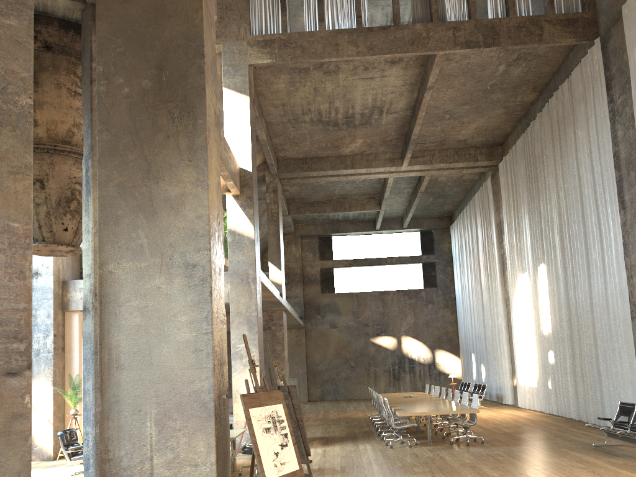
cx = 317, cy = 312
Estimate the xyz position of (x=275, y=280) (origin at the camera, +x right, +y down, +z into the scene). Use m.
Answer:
(-1.52, -1.14, 19.49)

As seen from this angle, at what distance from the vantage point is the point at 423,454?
34.0ft

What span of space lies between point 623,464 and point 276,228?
45.5ft

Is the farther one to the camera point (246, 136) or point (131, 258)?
point (246, 136)

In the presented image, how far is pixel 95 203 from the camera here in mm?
6433

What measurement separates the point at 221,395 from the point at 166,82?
3117 millimetres

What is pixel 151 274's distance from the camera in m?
5.18

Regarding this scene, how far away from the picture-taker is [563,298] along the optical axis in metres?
14.6

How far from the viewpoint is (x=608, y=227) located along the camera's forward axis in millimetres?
12034

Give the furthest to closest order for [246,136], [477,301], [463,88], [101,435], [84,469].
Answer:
1. [477,301]
2. [463,88]
3. [246,136]
4. [84,469]
5. [101,435]

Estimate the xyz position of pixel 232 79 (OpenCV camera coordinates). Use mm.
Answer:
(-1969, -5361, 12585)

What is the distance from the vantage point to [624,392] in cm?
1172

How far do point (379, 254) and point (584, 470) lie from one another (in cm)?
5038

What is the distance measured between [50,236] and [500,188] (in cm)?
1659

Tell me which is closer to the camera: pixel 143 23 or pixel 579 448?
pixel 143 23

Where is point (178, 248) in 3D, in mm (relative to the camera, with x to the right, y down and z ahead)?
(-1327, -605, 5194)

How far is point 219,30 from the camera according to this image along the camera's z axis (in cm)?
1272

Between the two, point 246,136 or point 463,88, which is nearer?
point 246,136

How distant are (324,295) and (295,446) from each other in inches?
927

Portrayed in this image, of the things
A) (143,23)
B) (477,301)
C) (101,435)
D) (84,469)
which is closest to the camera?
(101,435)

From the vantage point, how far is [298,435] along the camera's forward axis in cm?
705

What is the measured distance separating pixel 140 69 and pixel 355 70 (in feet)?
32.7

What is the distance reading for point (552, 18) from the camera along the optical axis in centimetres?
1241
